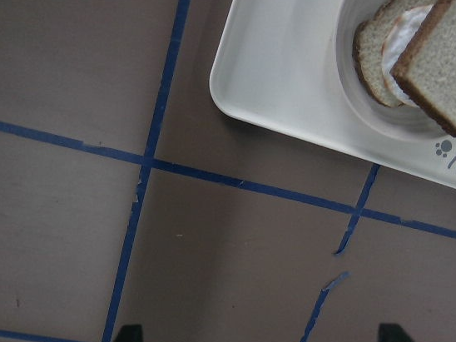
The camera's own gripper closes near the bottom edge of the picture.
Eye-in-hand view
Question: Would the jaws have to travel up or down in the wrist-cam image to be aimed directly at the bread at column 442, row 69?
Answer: Up

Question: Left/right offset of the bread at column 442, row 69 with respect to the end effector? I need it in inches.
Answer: Right 7.1 inches

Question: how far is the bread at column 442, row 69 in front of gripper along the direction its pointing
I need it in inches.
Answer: 8.2 inches

